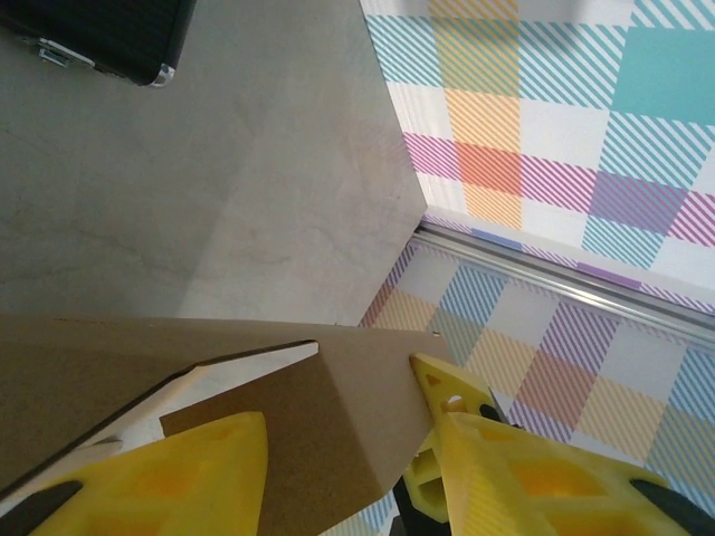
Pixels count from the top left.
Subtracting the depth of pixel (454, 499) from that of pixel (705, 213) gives 0.378 m.
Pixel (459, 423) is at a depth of 0.082 m.
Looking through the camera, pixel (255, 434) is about 0.083 m away.
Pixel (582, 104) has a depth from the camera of 0.426 m.
